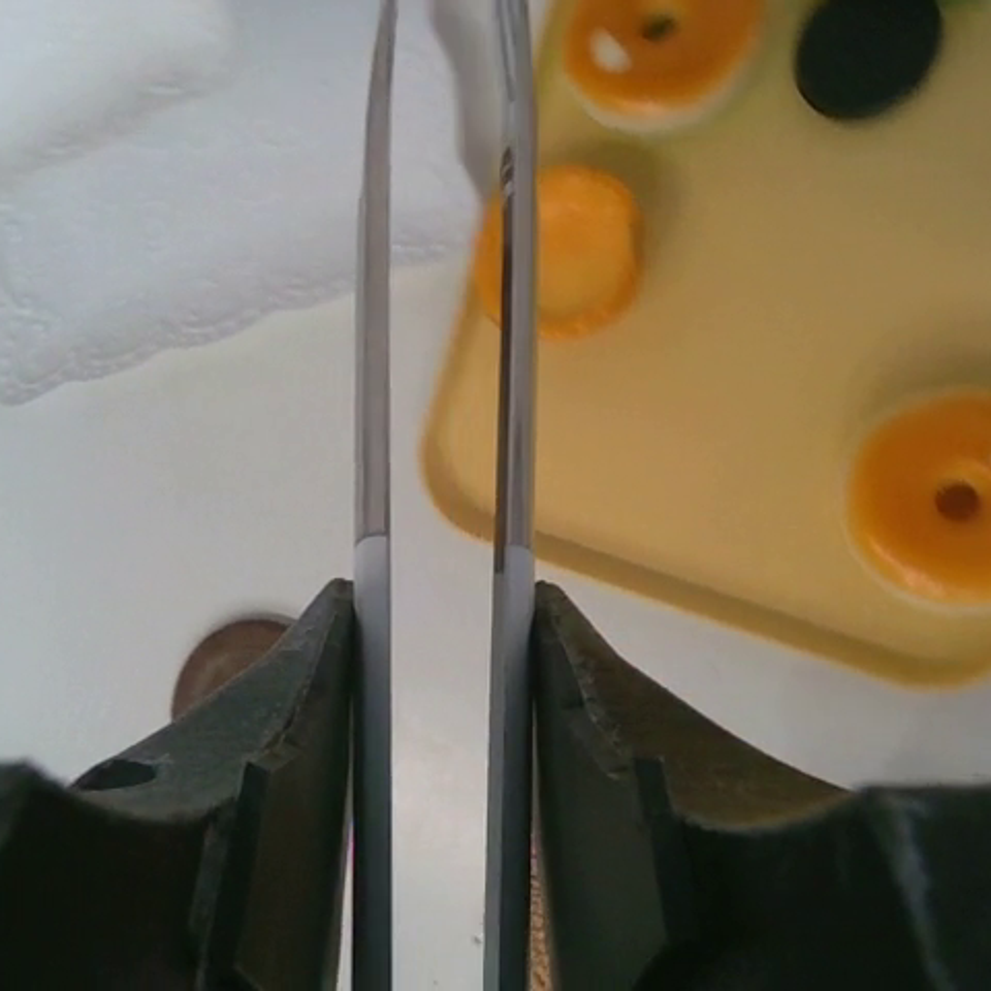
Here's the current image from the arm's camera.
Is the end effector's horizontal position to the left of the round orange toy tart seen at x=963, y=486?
yes

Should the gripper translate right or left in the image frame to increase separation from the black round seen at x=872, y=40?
left

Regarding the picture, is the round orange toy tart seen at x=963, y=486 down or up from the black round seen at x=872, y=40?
down

